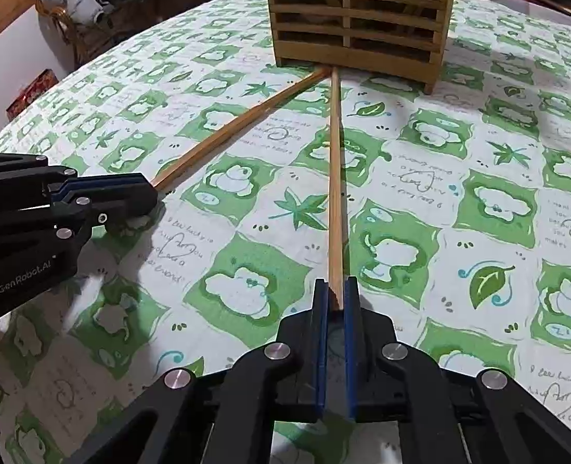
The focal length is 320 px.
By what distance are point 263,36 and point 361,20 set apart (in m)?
0.148

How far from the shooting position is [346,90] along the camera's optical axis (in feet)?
0.712

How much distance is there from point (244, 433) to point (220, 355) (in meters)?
0.073

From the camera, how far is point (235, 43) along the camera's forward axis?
12.01 inches

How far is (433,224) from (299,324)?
0.285ft

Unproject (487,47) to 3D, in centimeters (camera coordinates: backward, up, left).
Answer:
(-25.0, 19.9, -21.0)

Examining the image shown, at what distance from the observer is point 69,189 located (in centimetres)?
13.7

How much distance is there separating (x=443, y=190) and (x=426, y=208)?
1.6 cm

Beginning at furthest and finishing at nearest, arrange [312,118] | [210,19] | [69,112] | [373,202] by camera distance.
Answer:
[210,19] → [69,112] → [312,118] → [373,202]

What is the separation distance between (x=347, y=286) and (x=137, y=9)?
2165mm

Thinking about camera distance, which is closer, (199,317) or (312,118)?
(199,317)

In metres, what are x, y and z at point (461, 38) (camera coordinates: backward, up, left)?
(-0.267, 0.214, -0.187)

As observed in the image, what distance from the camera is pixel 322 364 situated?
0.251ft

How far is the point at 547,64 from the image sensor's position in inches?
8.74

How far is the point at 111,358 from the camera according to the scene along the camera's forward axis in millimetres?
125

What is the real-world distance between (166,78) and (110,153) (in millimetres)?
110

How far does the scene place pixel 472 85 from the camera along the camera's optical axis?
206 millimetres

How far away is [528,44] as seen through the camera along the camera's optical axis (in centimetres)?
25.3

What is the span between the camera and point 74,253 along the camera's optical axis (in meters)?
0.113

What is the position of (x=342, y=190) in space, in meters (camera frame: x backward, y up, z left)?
(-0.162, 0.021, -0.029)

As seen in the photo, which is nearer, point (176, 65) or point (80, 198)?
point (80, 198)

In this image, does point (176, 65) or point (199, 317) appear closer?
point (199, 317)

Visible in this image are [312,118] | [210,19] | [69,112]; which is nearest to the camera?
[312,118]
